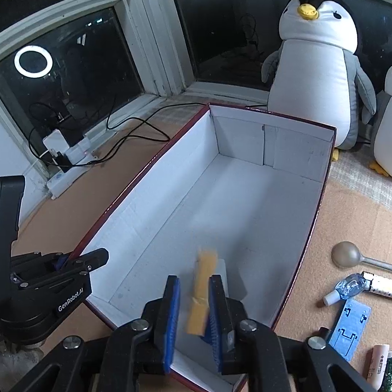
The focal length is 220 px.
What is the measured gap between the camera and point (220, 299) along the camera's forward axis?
0.091 m

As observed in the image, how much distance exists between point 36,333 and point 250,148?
359 millimetres

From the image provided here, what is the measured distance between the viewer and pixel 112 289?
0.842ft

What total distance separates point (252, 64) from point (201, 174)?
0.345 metres

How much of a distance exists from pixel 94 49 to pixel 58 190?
1.242 ft

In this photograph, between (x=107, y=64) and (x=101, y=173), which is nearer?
(x=101, y=173)

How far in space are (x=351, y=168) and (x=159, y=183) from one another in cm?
33.0

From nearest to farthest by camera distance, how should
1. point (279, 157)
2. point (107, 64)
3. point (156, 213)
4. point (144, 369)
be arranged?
point (144, 369), point (156, 213), point (279, 157), point (107, 64)

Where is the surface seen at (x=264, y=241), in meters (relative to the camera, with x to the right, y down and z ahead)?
(0.088, 0.057, 0.274)

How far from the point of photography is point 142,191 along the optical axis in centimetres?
25.9

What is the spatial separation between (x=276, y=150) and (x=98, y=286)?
1.025ft

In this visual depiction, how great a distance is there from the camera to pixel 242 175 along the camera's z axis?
356 millimetres

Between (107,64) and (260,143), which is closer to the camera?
(260,143)

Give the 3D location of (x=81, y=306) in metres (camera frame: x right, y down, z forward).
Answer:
(-0.162, 0.151, 0.256)

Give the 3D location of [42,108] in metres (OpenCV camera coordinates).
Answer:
(-0.326, -0.203, 0.376)

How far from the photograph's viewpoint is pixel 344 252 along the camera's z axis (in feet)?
0.762

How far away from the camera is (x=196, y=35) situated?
0.505m

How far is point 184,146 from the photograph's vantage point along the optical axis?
11.96 inches

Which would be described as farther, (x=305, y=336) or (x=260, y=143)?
(x=260, y=143)

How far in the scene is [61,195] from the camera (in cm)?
43.6

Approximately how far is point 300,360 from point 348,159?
0.398m

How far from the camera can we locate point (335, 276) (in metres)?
0.222

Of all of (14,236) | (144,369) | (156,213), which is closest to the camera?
(144,369)
